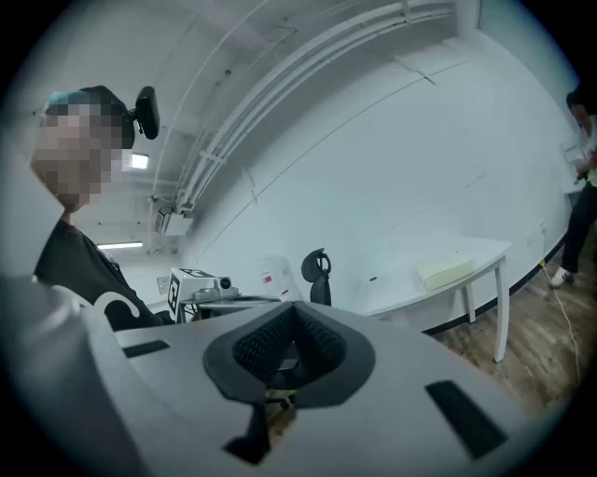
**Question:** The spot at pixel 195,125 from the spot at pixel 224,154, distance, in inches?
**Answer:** The Euclidean distance from the spot at pixel 195,125 to the spot at pixel 224,154 measures 36.6 inches.

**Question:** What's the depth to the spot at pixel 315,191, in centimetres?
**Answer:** Looking through the camera, the spot at pixel 315,191 is about 138.0 centimetres away.

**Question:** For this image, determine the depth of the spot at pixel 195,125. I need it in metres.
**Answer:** The spot at pixel 195,125 lies at roughly 1.606 metres from the camera.

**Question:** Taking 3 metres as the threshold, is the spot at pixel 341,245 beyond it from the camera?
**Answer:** no

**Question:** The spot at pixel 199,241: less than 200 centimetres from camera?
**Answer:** no

